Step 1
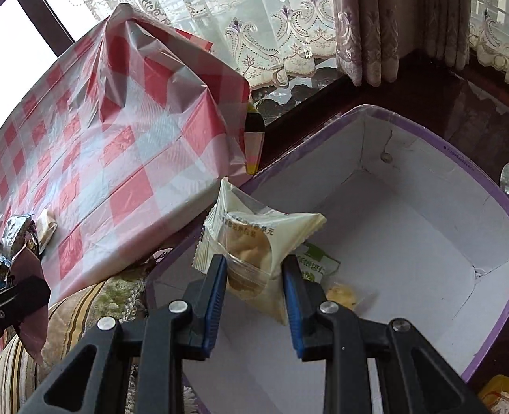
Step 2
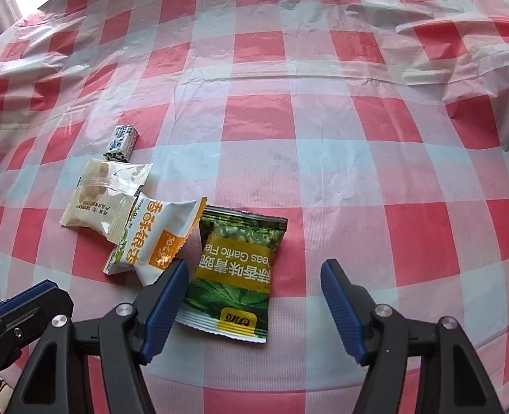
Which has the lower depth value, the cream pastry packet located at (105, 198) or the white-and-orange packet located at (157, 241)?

white-and-orange packet

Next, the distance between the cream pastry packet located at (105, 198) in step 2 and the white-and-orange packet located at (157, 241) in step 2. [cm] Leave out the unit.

5.9

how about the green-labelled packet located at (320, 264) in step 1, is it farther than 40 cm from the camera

nope

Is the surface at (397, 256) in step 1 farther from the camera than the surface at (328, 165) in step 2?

yep

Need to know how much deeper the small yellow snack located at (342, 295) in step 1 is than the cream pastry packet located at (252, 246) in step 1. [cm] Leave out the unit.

12.2

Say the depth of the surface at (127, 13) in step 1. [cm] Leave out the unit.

23.5

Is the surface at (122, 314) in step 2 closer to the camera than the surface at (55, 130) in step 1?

yep

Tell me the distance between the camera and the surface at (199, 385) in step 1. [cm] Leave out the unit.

16.4

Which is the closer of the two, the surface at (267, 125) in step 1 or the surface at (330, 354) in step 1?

surface at (330, 354) in step 1

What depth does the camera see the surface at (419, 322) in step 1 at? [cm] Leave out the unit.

20.5

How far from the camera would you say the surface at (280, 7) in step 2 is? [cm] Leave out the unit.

23.0

